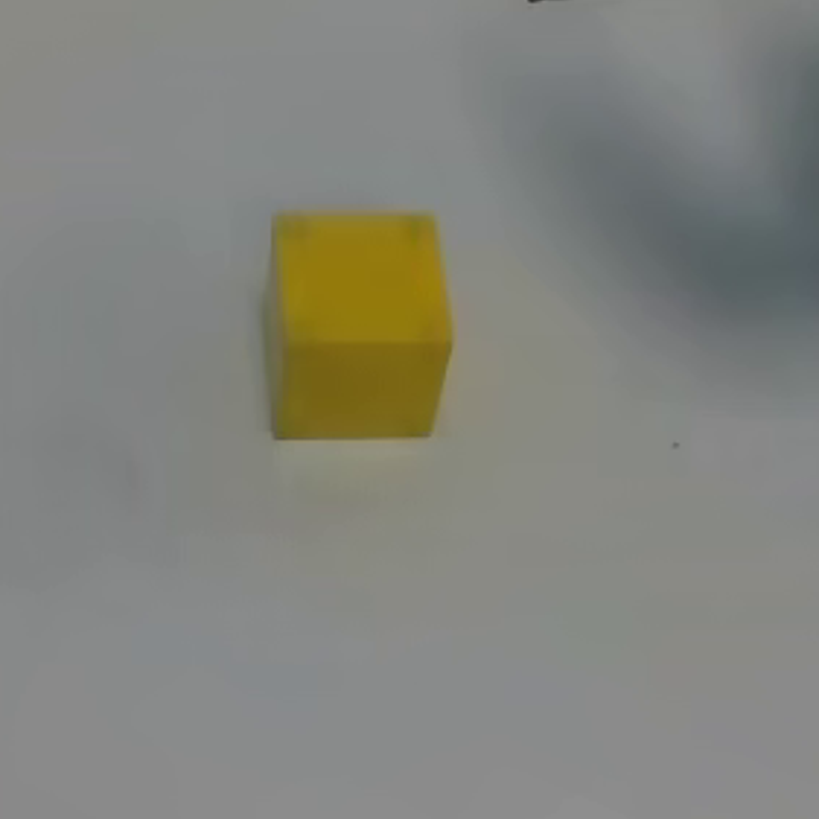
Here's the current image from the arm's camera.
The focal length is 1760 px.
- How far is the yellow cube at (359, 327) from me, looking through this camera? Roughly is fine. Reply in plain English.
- From the viewpoint of this photo, the yellow cube at (359, 327) is 41 cm away.
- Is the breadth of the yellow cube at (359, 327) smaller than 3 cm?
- no
